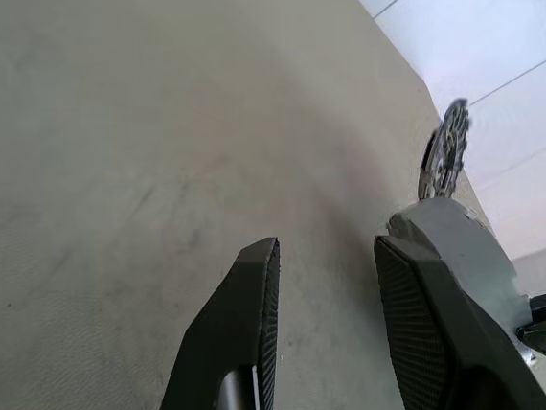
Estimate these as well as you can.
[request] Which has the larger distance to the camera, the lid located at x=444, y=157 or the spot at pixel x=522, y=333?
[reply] The lid located at x=444, y=157.
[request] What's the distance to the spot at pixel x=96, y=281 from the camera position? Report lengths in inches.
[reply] 4 in.
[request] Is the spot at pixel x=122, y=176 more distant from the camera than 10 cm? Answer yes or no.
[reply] Yes.
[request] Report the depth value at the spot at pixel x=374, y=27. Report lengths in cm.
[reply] 66 cm.
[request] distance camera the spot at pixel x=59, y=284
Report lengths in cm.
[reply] 10 cm.
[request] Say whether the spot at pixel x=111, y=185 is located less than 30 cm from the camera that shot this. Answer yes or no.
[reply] Yes.
